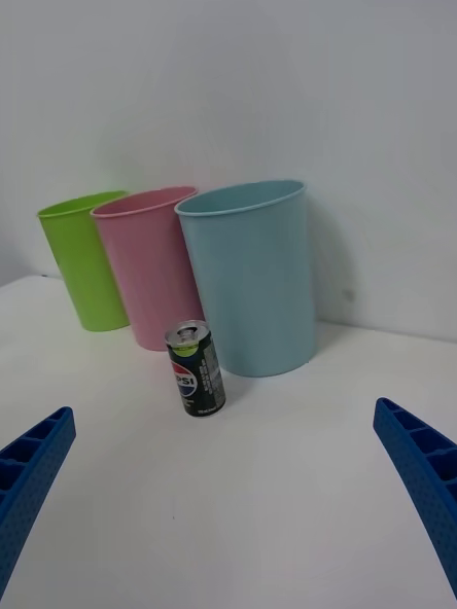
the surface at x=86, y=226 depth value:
25.8 inches
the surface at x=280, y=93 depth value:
20.2 inches
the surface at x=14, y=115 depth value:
33.7 inches
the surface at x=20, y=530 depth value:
3.8 inches
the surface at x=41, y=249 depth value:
41.3 inches
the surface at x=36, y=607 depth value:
12.2 inches
